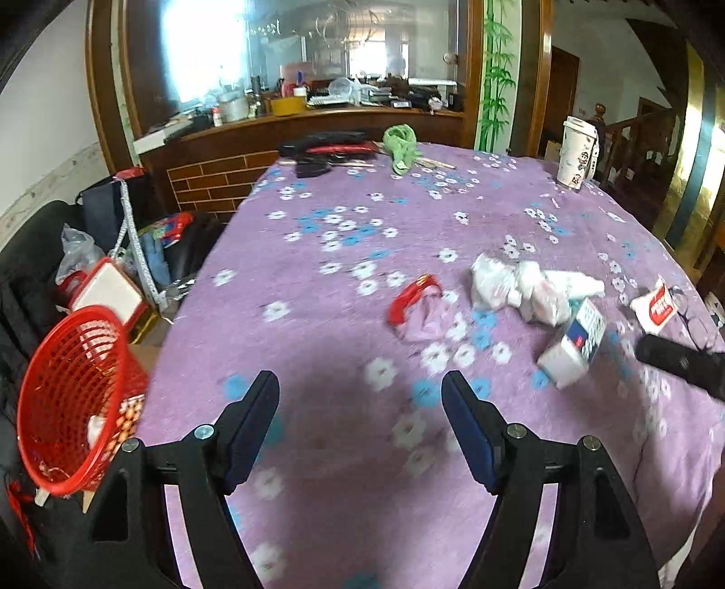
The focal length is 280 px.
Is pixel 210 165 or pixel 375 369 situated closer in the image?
pixel 375 369

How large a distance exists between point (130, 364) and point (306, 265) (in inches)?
8.14

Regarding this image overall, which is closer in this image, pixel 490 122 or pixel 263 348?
pixel 263 348

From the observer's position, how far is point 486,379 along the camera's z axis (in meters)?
0.194

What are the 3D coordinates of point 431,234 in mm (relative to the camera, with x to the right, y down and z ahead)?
(87, -83, 330)

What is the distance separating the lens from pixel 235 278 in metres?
0.277

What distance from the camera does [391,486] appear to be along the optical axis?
0.145 metres

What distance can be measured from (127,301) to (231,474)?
0.725 meters

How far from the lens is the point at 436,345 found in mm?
219

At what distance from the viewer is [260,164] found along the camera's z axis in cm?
78.1

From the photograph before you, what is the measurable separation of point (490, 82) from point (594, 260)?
0.826 metres

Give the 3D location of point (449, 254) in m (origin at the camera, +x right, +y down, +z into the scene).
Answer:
(0.100, -0.054, 0.303)

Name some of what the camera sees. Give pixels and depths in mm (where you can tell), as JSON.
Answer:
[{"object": "red mesh basket", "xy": [68, 398]}, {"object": "red-and-pink wrapper", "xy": [416, 308], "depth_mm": 215}, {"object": "small white-and-blue carton", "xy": [575, 344], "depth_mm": 168}, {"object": "red label", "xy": [656, 308]}, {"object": "wooden counter", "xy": [295, 122], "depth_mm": 682}, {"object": "purple flowered tablecloth", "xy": [317, 280], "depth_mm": 274}]

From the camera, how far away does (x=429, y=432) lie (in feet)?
0.555

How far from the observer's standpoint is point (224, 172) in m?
0.808

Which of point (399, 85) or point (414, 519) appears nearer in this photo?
point (414, 519)

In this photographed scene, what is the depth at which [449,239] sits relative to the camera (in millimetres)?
325

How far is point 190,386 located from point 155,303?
24.20 inches
